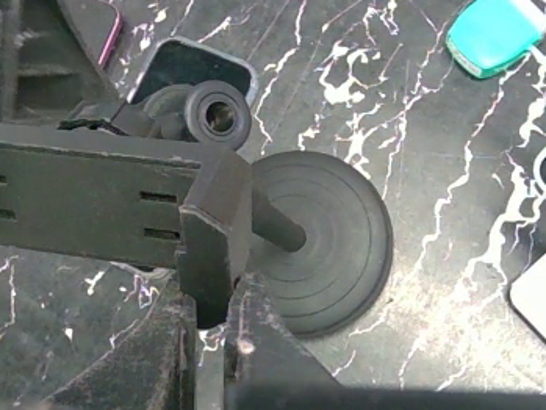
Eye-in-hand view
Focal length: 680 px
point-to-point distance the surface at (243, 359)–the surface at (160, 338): 0.015m
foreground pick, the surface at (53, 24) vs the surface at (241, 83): The surface at (53, 24)
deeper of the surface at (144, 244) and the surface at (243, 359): The surface at (144, 244)
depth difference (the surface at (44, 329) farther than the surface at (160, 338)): 0.320m
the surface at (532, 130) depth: 0.419m
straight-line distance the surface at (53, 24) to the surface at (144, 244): 0.205m
